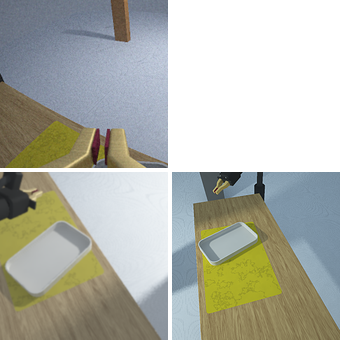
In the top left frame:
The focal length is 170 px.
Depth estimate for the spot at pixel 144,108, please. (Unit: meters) about 1.380 meters
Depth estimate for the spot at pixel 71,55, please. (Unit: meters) about 2.615 meters
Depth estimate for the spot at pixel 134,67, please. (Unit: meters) about 1.962 meters
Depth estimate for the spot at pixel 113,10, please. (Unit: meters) about 2.480 meters
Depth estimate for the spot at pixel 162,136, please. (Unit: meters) about 1.105 meters
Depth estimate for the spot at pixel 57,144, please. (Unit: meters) about 0.492 meters
